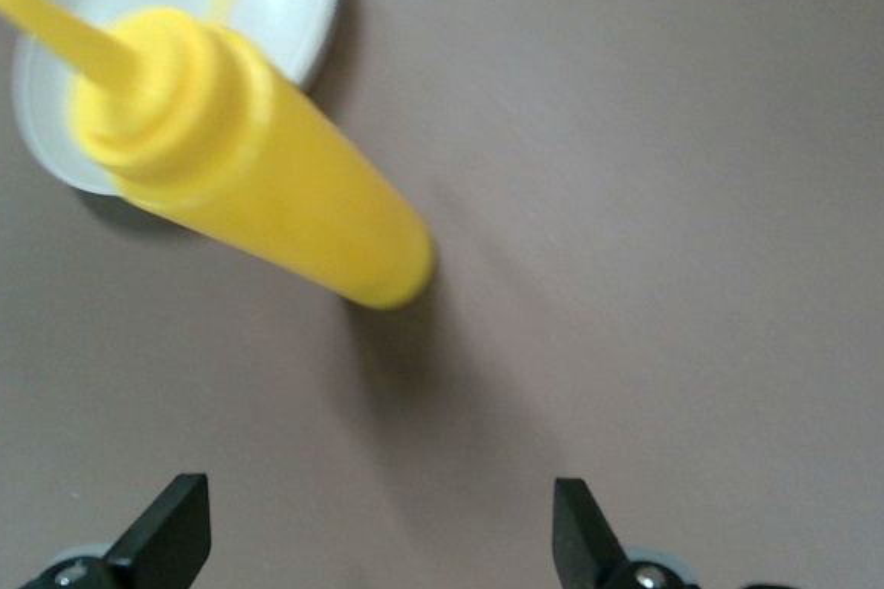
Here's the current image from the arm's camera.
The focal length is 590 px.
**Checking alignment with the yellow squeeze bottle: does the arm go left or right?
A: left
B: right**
A

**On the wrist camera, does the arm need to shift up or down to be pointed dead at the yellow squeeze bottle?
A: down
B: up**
B

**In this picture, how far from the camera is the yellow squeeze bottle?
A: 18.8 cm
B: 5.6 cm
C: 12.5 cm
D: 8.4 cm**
C

